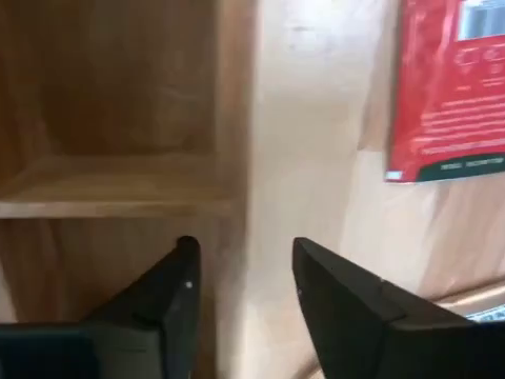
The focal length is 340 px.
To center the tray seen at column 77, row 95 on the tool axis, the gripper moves six centimetres to the left and five centimetres up.
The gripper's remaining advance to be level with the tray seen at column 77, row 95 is three centimetres.
